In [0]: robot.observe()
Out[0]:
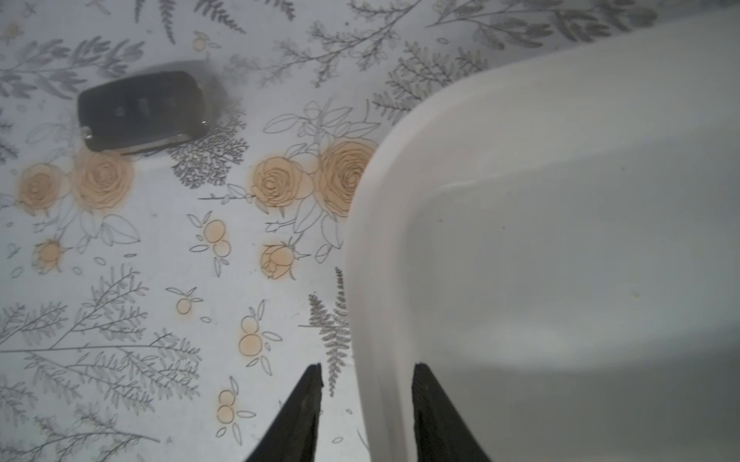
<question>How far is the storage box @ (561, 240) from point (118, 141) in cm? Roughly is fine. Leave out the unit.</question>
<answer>23</answer>
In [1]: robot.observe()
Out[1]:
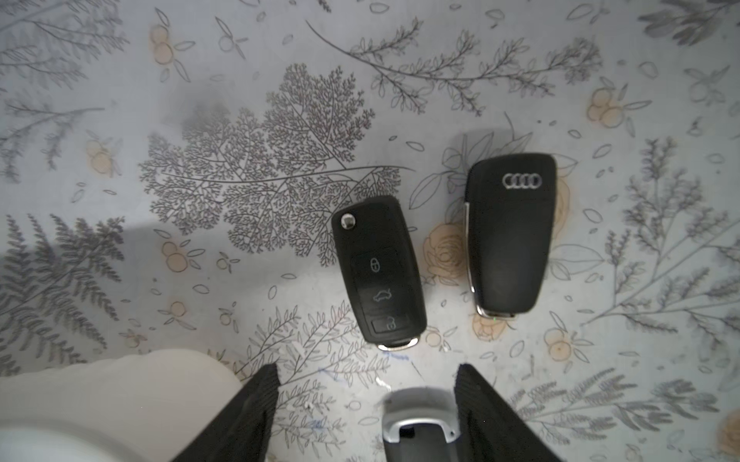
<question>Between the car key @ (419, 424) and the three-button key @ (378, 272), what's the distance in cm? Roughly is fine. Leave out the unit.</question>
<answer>8</answer>
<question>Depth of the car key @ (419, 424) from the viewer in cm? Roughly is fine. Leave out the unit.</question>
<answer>13</answer>
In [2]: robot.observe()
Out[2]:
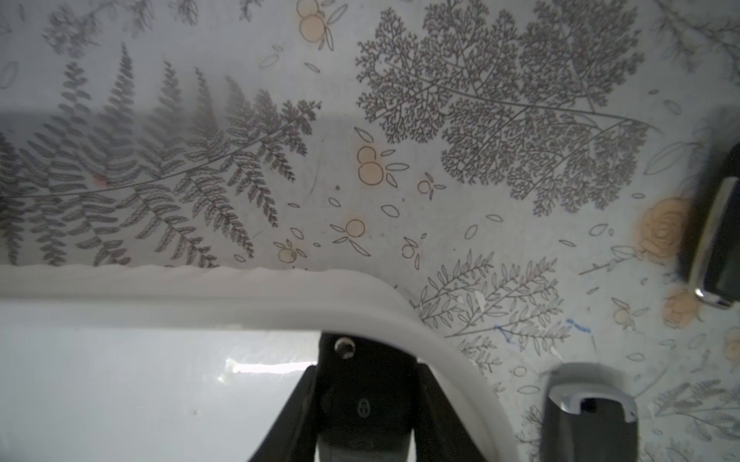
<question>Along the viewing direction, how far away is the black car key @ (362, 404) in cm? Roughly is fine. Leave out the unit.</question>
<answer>8</answer>
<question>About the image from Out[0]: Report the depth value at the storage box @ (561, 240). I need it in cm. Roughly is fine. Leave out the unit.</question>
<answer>12</answer>
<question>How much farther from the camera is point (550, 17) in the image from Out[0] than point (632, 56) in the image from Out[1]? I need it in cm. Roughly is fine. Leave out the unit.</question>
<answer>2</answer>
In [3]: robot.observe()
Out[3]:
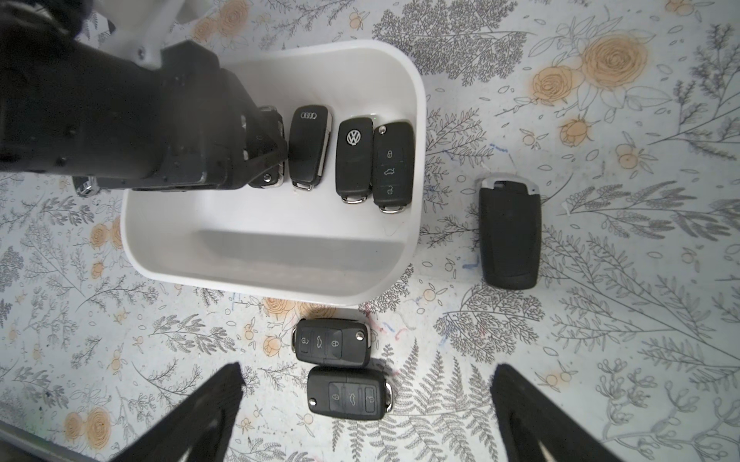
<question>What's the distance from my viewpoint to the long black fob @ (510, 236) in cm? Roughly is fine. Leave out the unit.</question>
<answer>18</answer>
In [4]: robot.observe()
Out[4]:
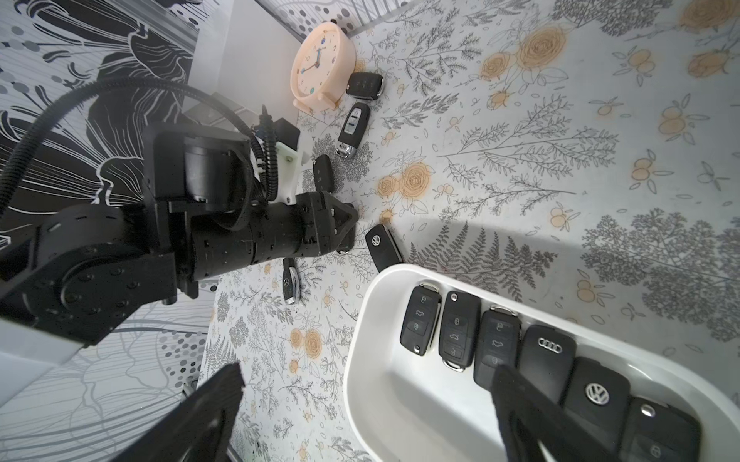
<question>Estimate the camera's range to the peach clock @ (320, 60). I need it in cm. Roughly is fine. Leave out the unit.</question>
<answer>44</answer>
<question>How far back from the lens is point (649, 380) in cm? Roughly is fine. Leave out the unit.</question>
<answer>18</answer>
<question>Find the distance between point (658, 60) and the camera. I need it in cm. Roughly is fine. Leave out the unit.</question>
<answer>20</answer>
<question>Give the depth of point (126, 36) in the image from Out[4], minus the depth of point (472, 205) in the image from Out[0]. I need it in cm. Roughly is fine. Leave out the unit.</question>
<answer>37</answer>
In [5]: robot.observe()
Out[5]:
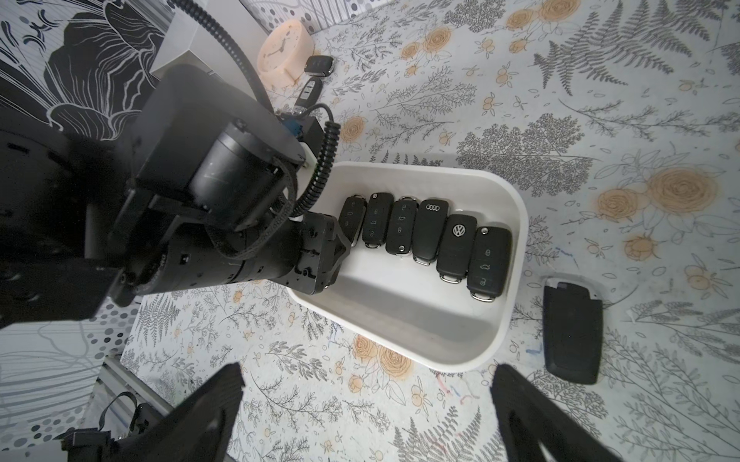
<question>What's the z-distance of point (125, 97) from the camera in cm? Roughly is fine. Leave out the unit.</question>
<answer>58</answer>
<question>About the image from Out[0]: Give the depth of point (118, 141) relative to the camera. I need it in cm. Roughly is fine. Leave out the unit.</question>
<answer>14</answer>
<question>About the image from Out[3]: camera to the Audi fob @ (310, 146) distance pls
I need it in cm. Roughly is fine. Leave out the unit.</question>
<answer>23</answer>
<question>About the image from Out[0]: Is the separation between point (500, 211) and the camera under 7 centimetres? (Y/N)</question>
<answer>N</answer>
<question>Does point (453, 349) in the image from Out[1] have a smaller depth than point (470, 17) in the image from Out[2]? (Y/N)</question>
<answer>N</answer>
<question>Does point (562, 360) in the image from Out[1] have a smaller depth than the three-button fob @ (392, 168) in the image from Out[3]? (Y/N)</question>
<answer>Y</answer>
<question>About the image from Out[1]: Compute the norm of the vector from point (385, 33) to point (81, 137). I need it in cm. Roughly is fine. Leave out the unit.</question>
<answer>16</answer>
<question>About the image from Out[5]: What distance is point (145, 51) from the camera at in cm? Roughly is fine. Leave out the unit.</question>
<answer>61</answer>
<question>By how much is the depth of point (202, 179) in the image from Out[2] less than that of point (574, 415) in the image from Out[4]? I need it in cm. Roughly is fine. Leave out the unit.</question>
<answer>7</answer>
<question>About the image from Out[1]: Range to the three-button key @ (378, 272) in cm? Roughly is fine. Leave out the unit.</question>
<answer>12</answer>
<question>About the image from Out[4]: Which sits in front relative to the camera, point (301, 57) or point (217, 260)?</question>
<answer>point (217, 260)</answer>
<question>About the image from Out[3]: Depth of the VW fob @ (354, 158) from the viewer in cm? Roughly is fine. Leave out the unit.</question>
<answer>21</answer>
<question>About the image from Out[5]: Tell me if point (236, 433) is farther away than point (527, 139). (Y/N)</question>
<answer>Y</answer>
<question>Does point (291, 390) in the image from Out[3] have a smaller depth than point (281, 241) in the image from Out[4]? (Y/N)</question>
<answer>Y</answer>
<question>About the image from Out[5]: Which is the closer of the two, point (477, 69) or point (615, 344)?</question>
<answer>point (615, 344)</answer>
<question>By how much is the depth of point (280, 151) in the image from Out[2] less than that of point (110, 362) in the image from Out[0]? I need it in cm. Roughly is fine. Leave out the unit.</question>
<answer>3</answer>
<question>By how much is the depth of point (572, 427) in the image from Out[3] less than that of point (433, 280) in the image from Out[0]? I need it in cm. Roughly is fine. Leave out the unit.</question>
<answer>6</answer>
